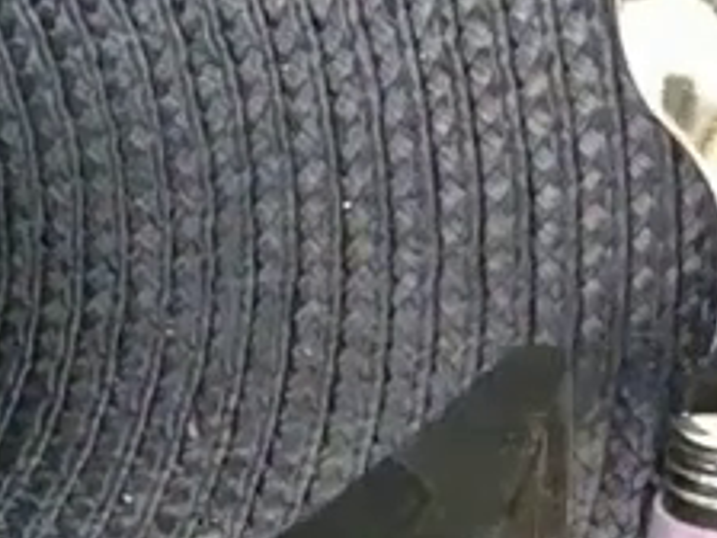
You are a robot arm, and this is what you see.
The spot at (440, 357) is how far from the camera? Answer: approximately 11.2 centimeters
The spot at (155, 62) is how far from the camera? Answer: approximately 11.9 centimeters
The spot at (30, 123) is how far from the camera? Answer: approximately 12.6 centimeters
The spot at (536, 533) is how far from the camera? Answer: approximately 8.0 centimeters
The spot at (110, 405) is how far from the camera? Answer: approximately 12.9 centimeters
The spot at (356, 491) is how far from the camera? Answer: approximately 7.3 centimeters
